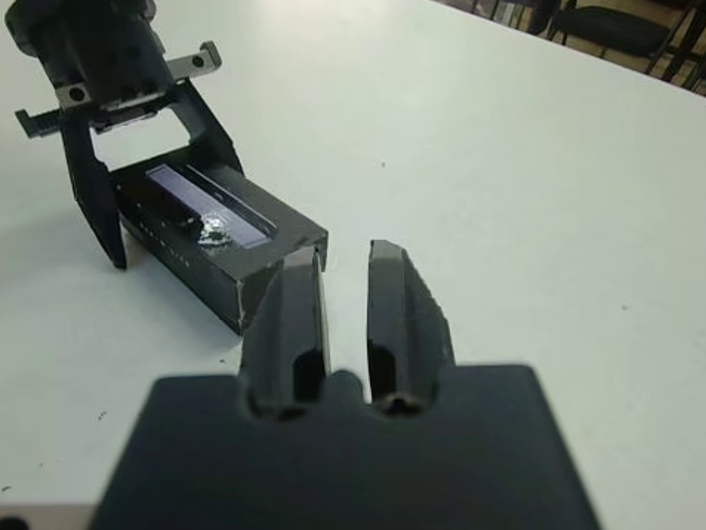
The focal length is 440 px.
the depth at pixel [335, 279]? Roughly 237 millimeters
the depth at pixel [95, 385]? Roughly 180 millimeters
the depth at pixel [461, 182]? Roughly 319 millimeters
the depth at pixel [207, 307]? Roughly 214 millimeters
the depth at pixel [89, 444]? Roughly 162 millimeters
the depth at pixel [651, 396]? Roughly 203 millimeters
